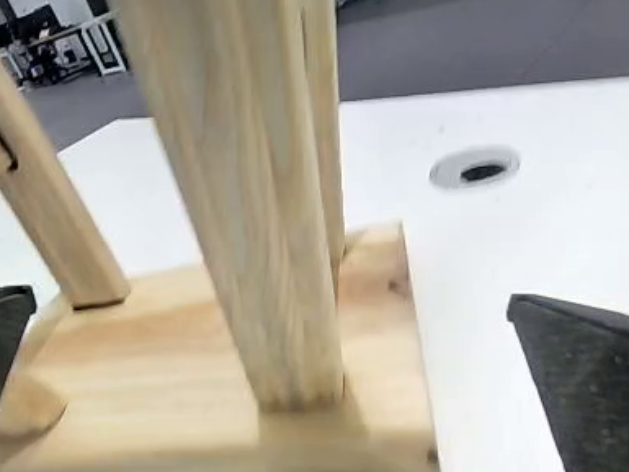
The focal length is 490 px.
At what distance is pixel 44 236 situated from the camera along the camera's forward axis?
10.96 inches

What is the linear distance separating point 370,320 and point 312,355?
56 millimetres

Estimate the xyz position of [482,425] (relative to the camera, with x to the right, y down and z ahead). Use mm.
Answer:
(64, 73, 190)

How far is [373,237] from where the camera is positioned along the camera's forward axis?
0.951ft

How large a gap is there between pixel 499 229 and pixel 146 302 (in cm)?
21.3

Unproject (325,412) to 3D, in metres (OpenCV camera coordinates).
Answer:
(0.004, 0.068, 0.188)

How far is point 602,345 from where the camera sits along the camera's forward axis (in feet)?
0.242

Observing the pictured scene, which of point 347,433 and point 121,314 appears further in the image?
point 121,314

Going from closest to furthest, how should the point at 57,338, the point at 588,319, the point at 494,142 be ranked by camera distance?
the point at 588,319, the point at 57,338, the point at 494,142

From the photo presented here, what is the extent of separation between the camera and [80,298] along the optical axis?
30.0 cm

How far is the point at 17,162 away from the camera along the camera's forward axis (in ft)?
0.838

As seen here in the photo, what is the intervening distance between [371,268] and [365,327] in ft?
0.149

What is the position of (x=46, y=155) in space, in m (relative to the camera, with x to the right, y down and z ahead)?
(-0.144, -0.043, 0.260)

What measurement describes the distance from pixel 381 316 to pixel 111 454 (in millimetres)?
131

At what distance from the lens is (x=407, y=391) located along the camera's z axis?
0.622ft

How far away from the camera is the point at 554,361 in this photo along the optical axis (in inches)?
3.32

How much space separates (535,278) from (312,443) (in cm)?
14.1

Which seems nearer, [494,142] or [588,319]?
[588,319]

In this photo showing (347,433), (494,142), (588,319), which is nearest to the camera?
(588,319)

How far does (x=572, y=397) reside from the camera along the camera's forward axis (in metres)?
0.079

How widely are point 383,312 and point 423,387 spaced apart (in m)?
0.047

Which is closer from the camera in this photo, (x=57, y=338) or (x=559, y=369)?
(x=559, y=369)

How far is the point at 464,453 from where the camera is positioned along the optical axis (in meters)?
0.182
